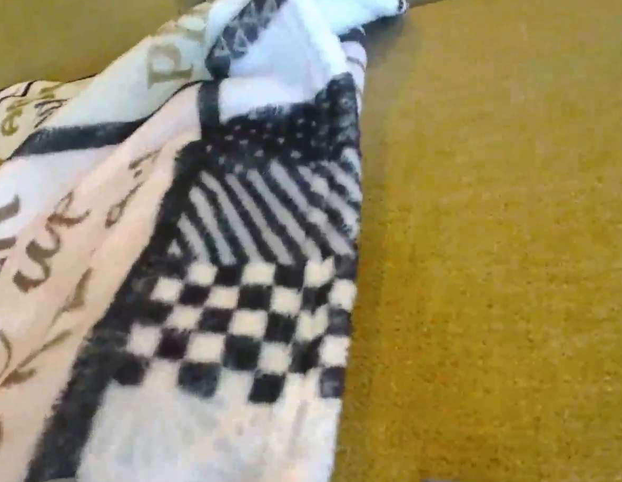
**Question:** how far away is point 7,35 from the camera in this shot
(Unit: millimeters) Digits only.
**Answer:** 589

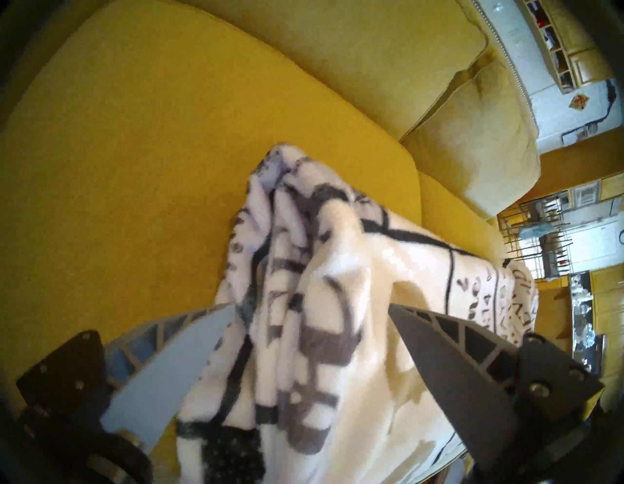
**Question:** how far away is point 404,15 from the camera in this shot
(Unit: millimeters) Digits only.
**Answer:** 304

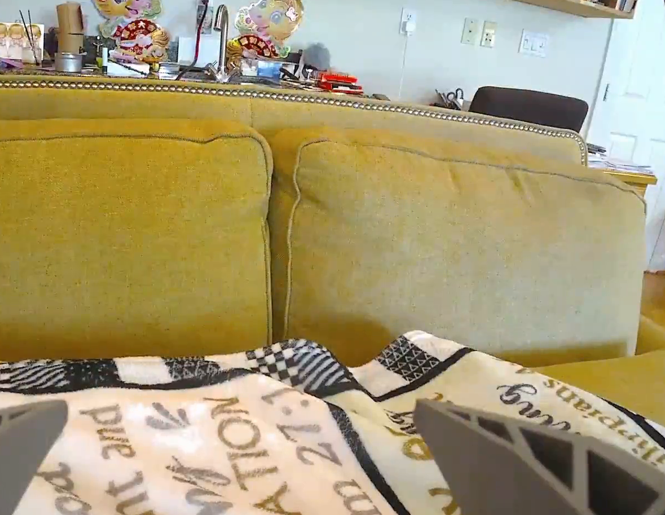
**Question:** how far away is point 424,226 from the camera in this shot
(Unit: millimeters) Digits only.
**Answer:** 739

